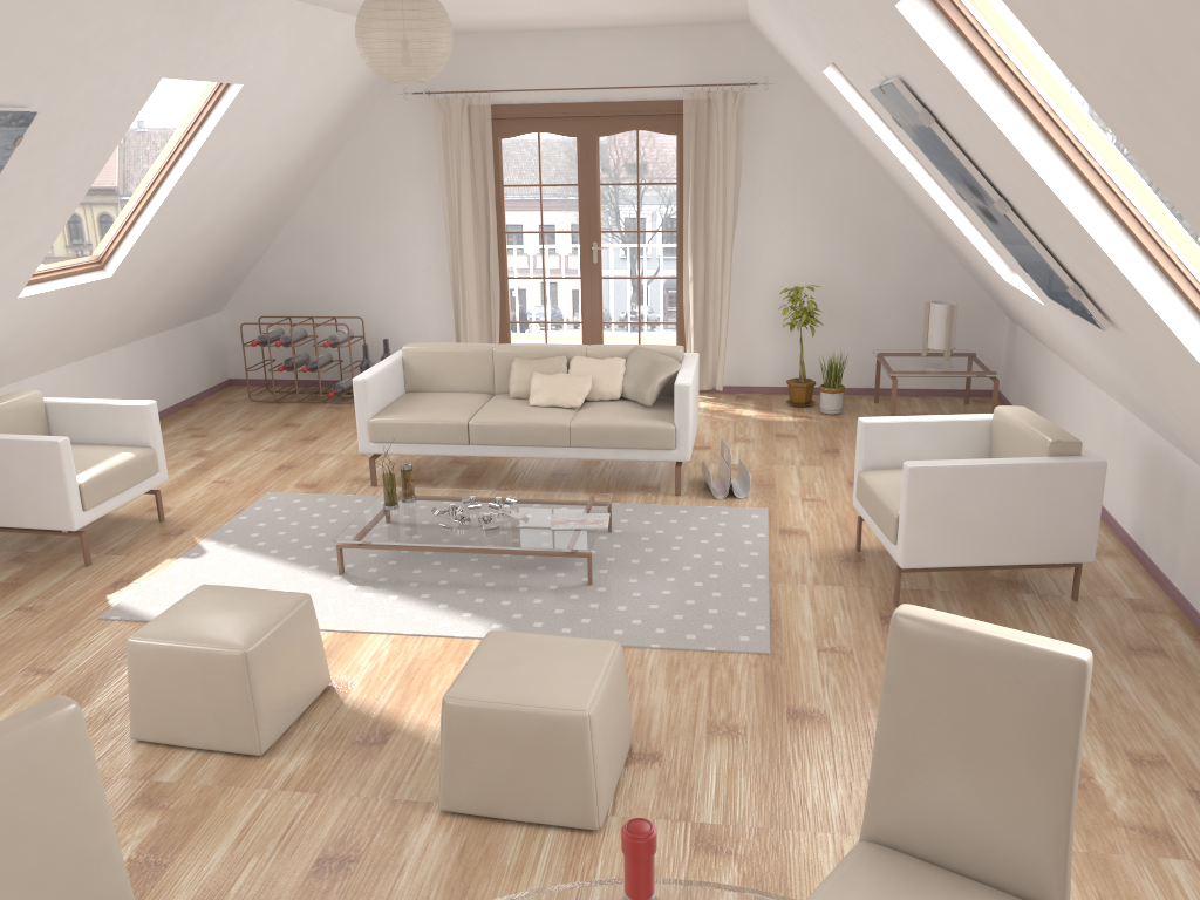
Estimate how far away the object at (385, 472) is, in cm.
500.2
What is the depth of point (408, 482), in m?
5.088
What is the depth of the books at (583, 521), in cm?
482.8
